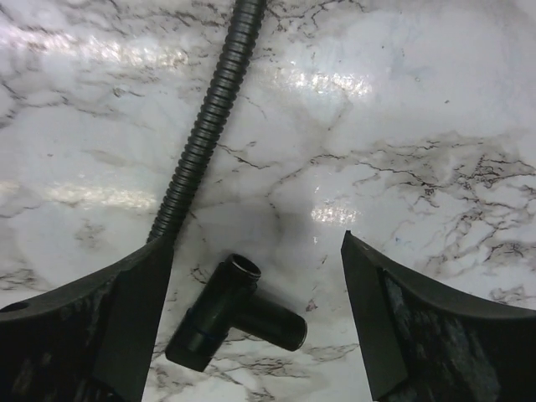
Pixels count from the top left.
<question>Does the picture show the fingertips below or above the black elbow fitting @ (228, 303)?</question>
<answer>above</answer>
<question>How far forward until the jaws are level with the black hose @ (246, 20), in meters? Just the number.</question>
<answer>0.070</answer>
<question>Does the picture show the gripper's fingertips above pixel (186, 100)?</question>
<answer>no</answer>
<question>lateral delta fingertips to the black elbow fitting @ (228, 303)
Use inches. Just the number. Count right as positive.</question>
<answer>-0.6</answer>
